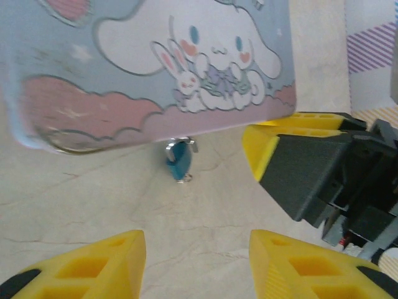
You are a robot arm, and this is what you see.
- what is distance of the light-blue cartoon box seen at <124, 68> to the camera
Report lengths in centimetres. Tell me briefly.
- Roughly 9.0 cm.
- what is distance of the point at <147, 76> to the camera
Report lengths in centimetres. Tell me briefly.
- Roughly 9.7 cm.
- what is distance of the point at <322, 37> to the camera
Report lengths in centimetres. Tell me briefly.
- Roughly 42.1 cm.
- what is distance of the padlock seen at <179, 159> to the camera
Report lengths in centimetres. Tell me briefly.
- Roughly 18.5 cm.
